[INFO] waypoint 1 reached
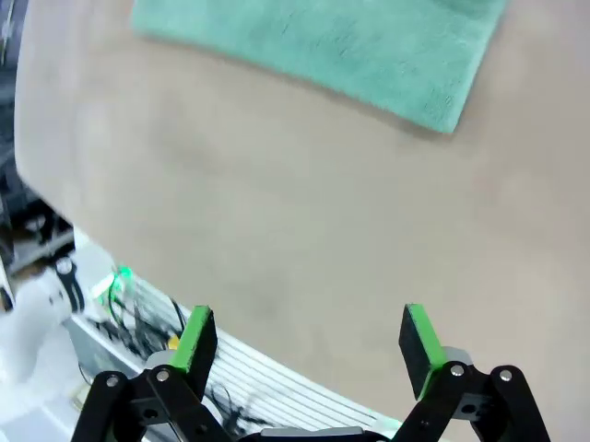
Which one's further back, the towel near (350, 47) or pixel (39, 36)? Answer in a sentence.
As for the towel near (350, 47) and pixel (39, 36), the farther away is pixel (39, 36).
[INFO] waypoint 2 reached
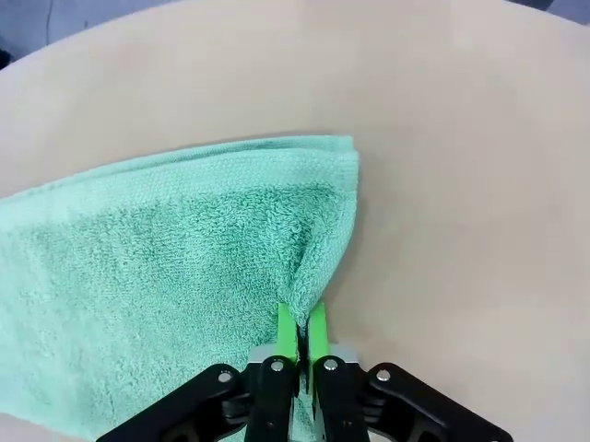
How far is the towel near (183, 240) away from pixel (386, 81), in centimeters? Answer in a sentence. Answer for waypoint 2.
The 3D distance between the towel near (183, 240) and pixel (386, 81) comes to 12.0 cm.
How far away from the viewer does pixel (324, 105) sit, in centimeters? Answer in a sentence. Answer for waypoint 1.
The camera sees pixel (324, 105) at a depth of 26.7 cm.
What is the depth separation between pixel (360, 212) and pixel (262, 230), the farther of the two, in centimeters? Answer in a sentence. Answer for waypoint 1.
The camera's distance to pixel (262, 230) is greater than its distance to pixel (360, 212) by 4.8 cm.
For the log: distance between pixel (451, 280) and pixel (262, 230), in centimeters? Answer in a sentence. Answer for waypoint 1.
A string stretched from pixel (451, 280) to pixel (262, 230) would measure 18.9 cm.
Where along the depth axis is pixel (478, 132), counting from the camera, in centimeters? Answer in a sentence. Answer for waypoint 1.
Pixel (478, 132) is at a depth of 22.5 cm.
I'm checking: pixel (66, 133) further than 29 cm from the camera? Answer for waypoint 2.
No.
